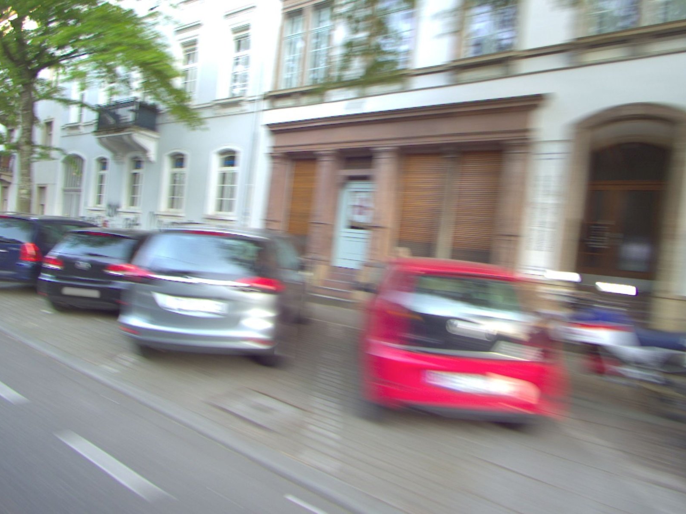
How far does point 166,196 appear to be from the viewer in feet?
51.3

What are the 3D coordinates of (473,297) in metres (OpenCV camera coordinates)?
(1.22, 0.37, 3.92)

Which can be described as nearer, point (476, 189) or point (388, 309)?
point (388, 309)

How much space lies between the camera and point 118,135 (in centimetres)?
1576

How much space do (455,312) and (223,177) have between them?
40.4 ft

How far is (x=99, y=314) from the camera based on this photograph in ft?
24.4

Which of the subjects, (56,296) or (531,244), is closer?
(56,296)

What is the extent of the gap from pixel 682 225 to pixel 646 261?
65.2 inches

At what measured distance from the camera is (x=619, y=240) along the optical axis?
8789 mm

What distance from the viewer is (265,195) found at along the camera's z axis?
41.5 feet

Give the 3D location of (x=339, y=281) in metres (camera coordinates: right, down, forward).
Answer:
(-0.08, 0.63, 11.14)

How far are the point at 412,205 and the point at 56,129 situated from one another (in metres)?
19.4

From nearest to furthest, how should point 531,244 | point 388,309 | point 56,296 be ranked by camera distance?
point 388,309 < point 56,296 < point 531,244

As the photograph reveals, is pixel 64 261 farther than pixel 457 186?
No

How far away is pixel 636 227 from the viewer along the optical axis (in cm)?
871

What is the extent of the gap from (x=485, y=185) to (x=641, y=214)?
3159 mm

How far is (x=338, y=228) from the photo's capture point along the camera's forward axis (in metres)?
11.6

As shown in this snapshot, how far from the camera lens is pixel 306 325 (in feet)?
26.0

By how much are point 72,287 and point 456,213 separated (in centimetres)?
753

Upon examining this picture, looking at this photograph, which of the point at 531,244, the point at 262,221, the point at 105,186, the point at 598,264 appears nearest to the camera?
the point at 531,244

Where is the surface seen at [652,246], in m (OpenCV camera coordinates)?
(6.29, -0.20, 8.50)

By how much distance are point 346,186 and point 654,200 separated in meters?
6.98

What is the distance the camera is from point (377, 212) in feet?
33.7
